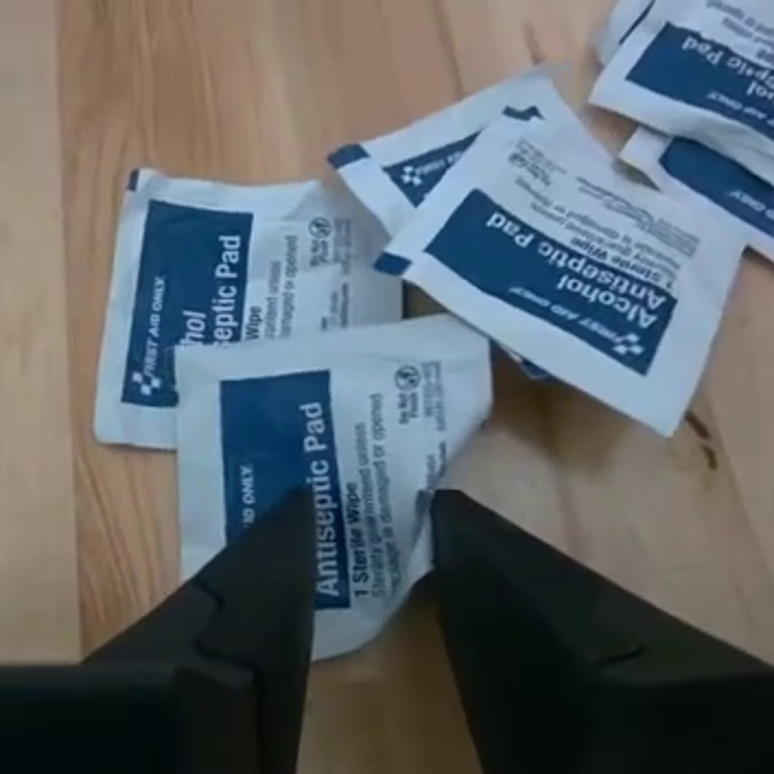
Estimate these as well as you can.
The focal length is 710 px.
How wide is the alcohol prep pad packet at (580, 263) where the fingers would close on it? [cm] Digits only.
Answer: 4.7
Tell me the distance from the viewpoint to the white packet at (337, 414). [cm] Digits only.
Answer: 10.1
